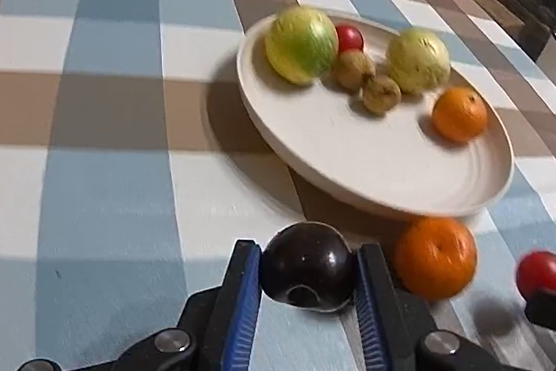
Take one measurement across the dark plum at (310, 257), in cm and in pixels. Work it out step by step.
Real size ≈ 2.3 cm
Endpoints: (301, 307), (317, 223)
Size in pixels = sqrt((317 - 301)^2 + (307 - 223)^2) = 86 px
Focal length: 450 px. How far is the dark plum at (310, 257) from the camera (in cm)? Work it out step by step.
Depth = focal length * real size / size in pixels = 450 * 2.3 / 86 = 12.0 cm
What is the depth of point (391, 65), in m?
0.33
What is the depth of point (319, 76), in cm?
29.4
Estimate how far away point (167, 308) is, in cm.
17.0
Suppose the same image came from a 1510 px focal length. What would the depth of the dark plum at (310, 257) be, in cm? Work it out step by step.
Depth = focal length * real size / size in pixels = 1510 * 2.3 / 86 = 40.4 cm
